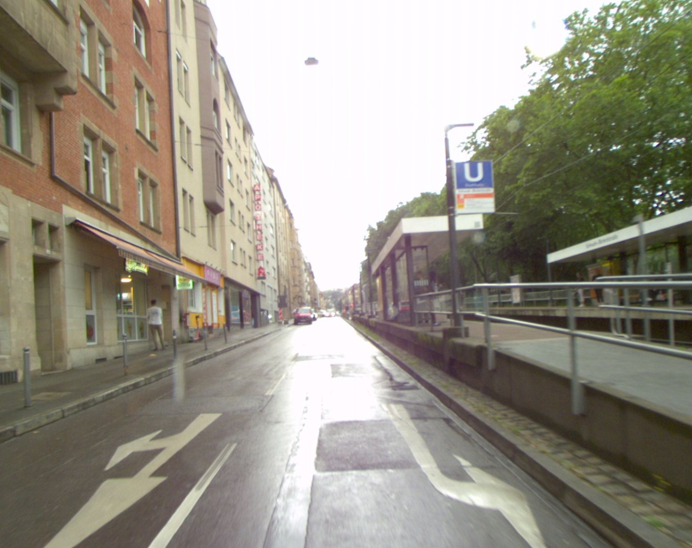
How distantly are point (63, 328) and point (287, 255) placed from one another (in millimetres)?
65467

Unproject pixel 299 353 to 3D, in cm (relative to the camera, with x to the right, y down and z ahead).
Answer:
(-177, 299, 1780)

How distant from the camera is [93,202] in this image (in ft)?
46.1

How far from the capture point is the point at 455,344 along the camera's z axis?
810 cm

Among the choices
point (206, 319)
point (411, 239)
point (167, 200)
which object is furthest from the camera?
point (206, 319)

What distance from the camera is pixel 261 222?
4951 centimetres

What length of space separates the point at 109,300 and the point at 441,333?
33.1 ft

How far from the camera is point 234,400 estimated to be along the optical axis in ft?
29.3

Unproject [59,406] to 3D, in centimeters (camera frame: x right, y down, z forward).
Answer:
(-482, 223, 790)

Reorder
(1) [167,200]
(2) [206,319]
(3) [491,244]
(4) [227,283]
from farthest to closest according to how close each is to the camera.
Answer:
(3) [491,244] > (4) [227,283] > (2) [206,319] > (1) [167,200]

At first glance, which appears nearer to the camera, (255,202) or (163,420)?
(163,420)

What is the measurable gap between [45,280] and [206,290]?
536 inches

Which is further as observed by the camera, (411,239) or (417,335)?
(411,239)

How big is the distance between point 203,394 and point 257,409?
2.21m

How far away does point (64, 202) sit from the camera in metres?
12.5

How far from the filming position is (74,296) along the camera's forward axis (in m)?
12.5

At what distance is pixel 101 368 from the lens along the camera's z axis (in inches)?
511

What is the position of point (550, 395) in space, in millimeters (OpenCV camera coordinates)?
(2030, 1214, 4788)

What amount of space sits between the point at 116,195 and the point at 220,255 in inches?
554

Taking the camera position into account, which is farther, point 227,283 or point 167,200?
point 227,283

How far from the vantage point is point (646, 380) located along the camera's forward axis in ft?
14.9

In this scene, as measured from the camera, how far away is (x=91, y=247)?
45.0ft

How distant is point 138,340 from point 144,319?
104 centimetres
